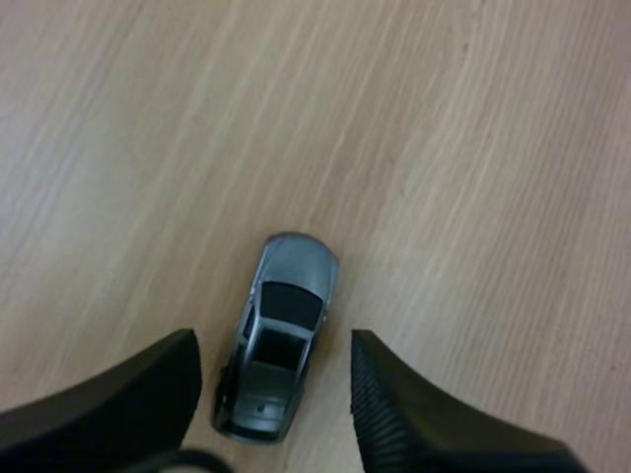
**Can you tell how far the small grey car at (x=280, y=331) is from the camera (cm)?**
11.5 centimetres

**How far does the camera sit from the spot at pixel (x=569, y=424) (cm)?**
15.4 centimetres

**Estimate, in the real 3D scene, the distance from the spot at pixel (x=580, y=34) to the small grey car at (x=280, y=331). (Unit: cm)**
17.6 centimetres

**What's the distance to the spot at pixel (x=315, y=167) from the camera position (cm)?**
14.0 centimetres

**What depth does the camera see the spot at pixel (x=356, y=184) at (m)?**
0.143 metres

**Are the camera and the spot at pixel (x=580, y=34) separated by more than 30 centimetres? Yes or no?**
no

